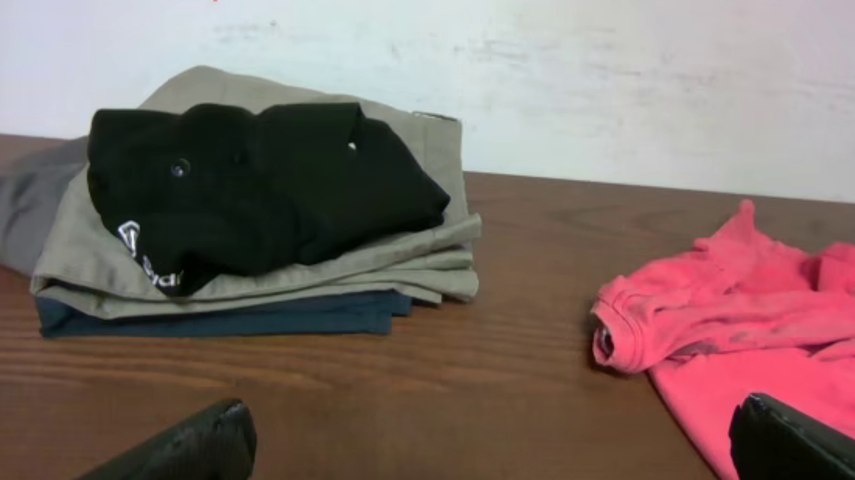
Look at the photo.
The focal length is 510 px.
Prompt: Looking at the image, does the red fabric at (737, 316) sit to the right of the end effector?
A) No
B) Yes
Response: B)

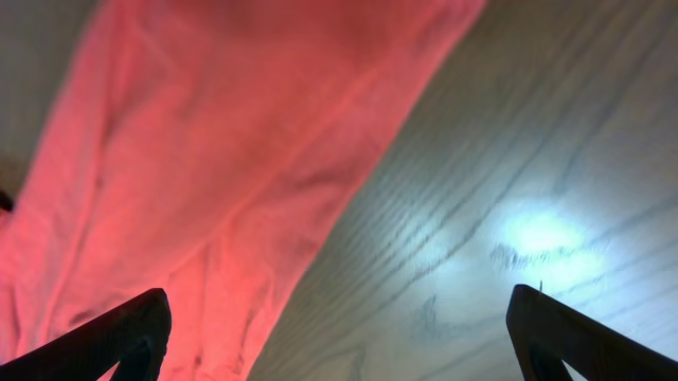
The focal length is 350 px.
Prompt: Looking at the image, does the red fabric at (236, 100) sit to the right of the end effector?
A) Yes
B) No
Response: B)

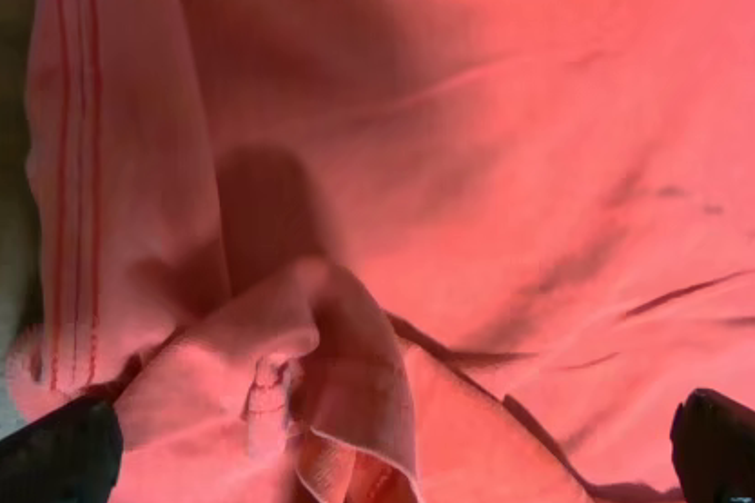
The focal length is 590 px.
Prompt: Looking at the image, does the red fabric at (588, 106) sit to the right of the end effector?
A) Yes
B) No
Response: A)

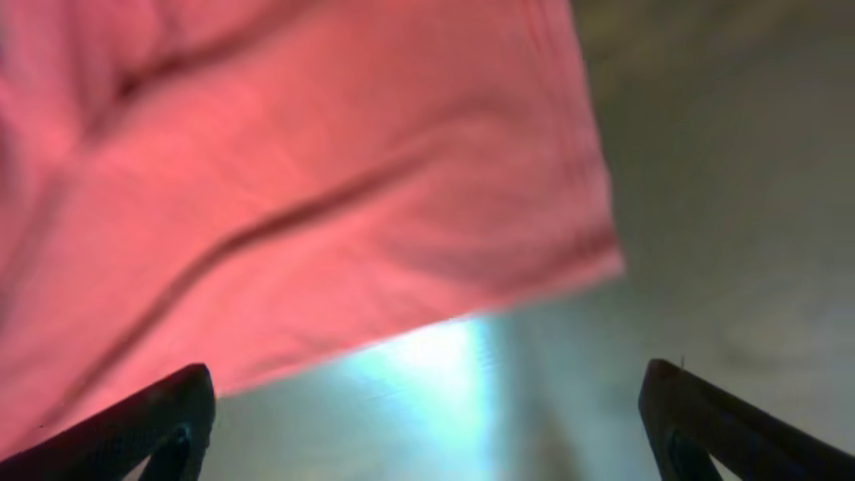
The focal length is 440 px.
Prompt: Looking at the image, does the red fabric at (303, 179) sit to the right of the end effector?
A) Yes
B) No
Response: B)

